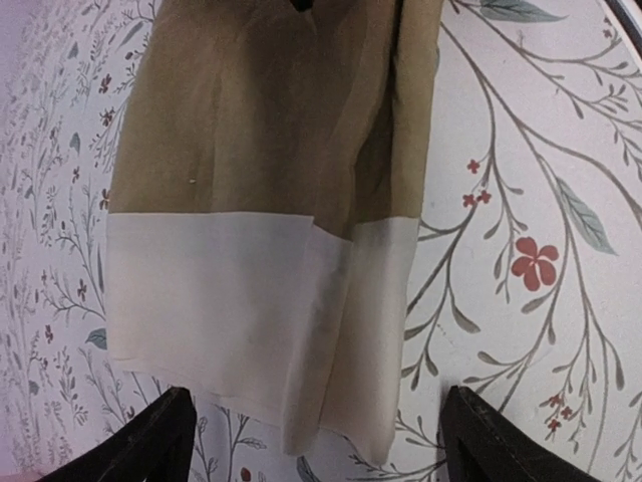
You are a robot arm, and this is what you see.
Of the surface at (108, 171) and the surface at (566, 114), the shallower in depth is the surface at (566, 114).
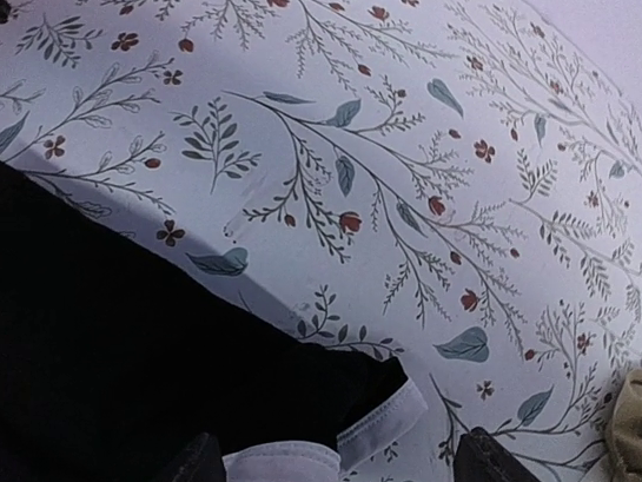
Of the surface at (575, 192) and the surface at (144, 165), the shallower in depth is the surface at (144, 165).
